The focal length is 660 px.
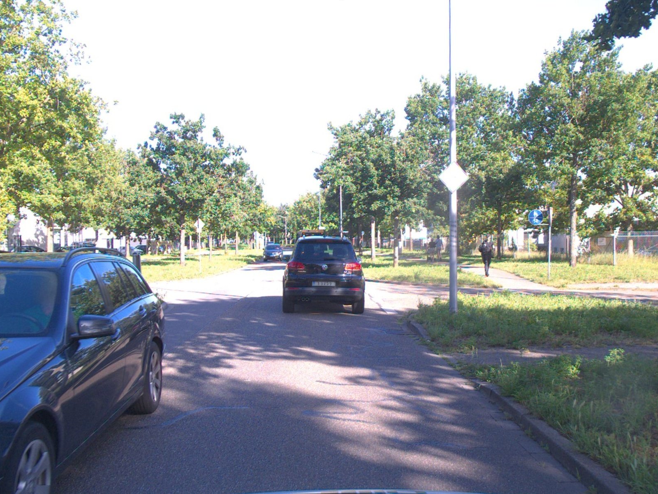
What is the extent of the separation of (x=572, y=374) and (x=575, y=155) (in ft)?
85.4

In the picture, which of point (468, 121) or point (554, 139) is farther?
point (468, 121)

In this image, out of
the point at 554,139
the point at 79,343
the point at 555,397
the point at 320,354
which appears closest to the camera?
the point at 79,343

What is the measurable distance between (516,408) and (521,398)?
4.6 inches

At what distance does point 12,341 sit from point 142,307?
1.90m

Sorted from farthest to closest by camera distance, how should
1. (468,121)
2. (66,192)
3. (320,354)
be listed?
(468,121), (66,192), (320,354)

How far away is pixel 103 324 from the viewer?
187 inches

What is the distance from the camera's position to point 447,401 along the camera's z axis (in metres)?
6.66

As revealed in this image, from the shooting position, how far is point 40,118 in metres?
15.9

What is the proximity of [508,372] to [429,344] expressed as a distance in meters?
3.37

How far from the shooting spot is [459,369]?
27.4 ft

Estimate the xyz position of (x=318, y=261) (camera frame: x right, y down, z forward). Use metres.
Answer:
(-0.23, 0.28, 13.85)

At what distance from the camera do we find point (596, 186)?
34970 mm

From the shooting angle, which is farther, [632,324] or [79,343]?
[632,324]

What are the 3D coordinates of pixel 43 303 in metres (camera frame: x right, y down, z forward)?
(-2.84, 0.54, 6.66)

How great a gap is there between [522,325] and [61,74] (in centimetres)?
1189

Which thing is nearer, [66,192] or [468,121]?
[66,192]

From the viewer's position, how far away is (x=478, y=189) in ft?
142

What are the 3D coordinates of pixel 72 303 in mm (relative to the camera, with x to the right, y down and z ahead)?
(-2172, 456, 5655)

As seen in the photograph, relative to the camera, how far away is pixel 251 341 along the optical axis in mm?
10475

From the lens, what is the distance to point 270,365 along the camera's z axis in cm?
851

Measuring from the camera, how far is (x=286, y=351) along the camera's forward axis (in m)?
9.52

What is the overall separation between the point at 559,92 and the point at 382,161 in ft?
30.3
